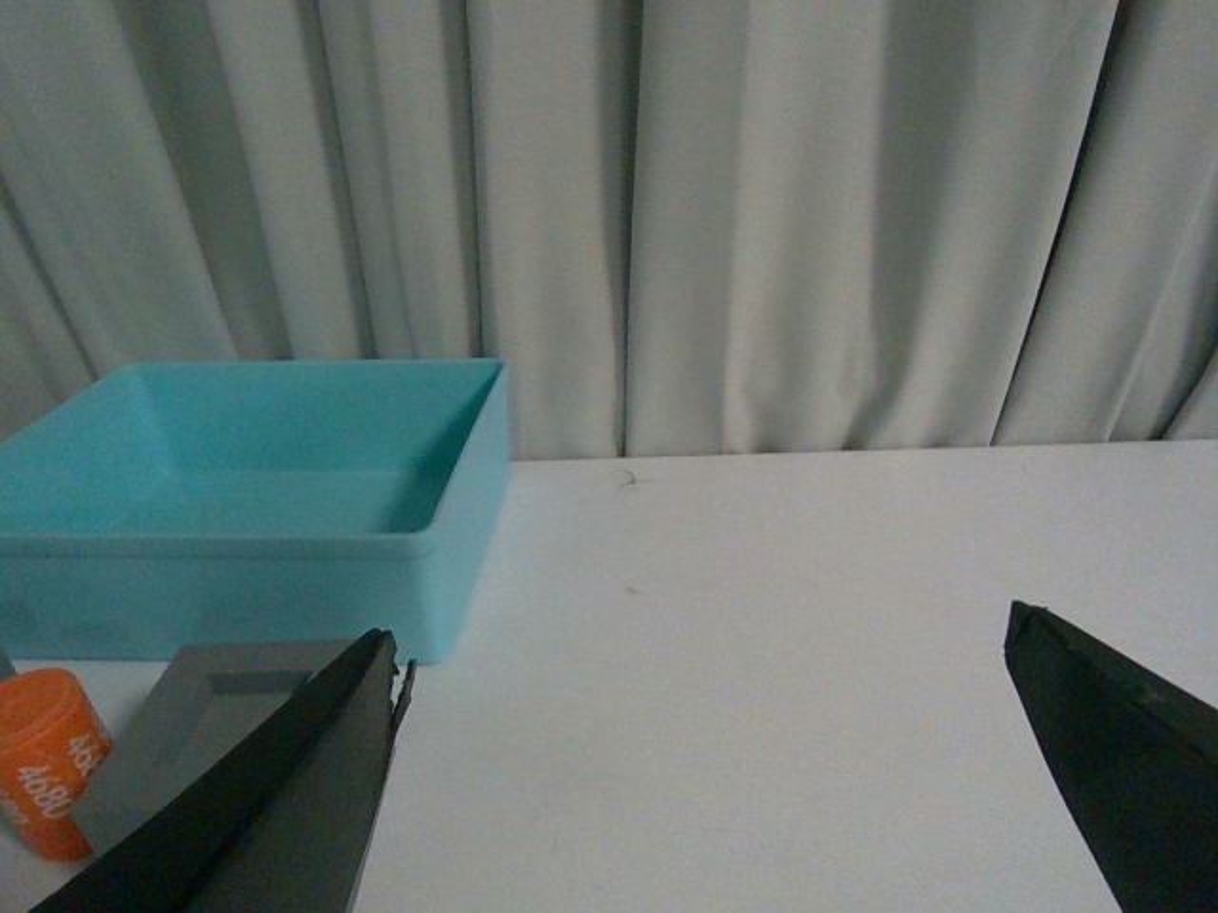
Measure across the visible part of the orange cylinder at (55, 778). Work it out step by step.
Real size ≈ 9.2 cm
Edges: (55, 668), (55, 860)
Size in pixels = 860 - 668 = 192 px
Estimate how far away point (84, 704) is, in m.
0.341
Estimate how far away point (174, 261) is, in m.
0.562
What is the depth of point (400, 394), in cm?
60.5
